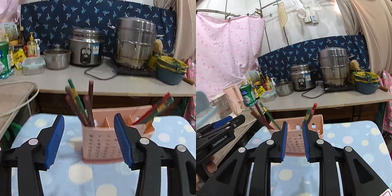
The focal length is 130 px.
> Can you tell how far the spot at (154, 139) is from the camera?
[1] 793 mm
[2] 1529 mm
[3] 411 mm
[4] 213 mm
[3]
> camera to the rice cooker located at (87, 49) longer than camera to the pink perforated utensil holder located at (100, 146)?
[1] No
[2] Yes
[2]
> Is the steamer pot located at (136, 44) in front of the blue dotted cloth located at (84, 188), as seen from the camera?
[1] Yes
[2] No
[2]
> What depth does the camera see the counter located at (130, 87) at?
[1] 678 mm
[2] 334 mm
[3] 476 mm
[1]
> Of the spot at (125, 83) and the spot at (125, 11), which is a longer way from the camera?
[1] the spot at (125, 11)
[2] the spot at (125, 83)
[1]
